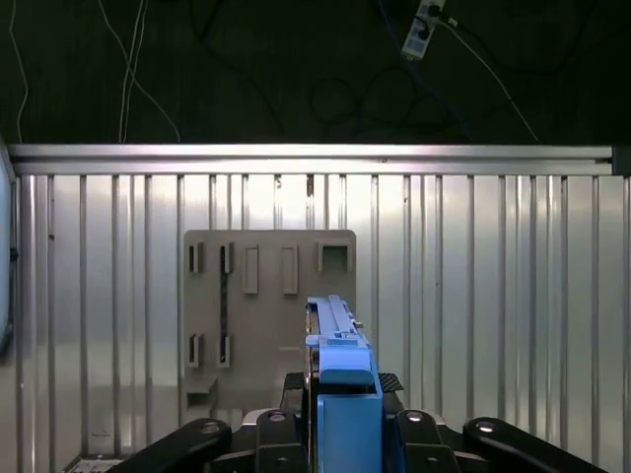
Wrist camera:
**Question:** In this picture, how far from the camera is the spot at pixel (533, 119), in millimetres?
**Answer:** 1324 mm

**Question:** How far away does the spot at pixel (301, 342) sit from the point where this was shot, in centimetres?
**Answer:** 47.5 cm

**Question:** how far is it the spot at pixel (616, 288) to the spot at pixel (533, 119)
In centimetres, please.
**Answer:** 103.0 cm

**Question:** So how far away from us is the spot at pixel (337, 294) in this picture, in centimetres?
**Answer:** 47.3 cm

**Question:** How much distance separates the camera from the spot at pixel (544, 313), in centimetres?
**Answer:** 48.9 cm

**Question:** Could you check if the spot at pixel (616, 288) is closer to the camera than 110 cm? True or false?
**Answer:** true

